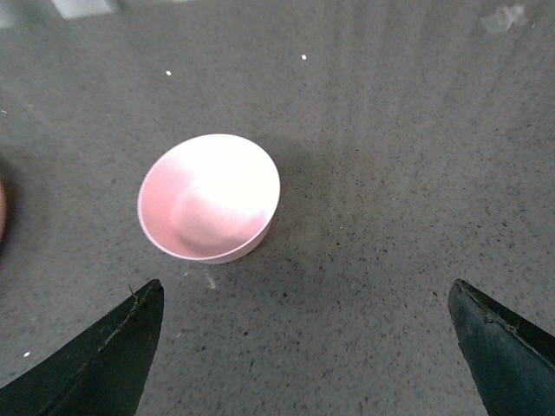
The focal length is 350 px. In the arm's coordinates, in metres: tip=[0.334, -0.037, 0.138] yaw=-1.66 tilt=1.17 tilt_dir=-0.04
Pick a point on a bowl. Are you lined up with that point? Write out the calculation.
Bowl: at (209, 195)
Spot straight below the gripper: (314, 394)
Error right in the image ≈ -0.092 m
Error up in the image ≈ 0.172 m
Image right, in the arm's axes = (cos(yaw), sin(yaw)) = (cos(-1.66), sin(-1.66)) = (-0.089, -0.996)
Image up, in the arm's axes = (-sin(yaw), cos(yaw)) = (0.996, -0.089)
Move = error right · image right + error up · image up = -0.092 · (-0.089, -0.996) + 0.172 · (0.996, -0.089) = (0.179, 0.076) m
New position = tip + move = (0.334, -0.037) + (0.179, 0.076) = (0.513, 0.039) m
Length of the move = √(0.179² + 0.076²) = 0.194 m
Lined up (within 0.02 m)? 0.194 ≥ 0.02, so no
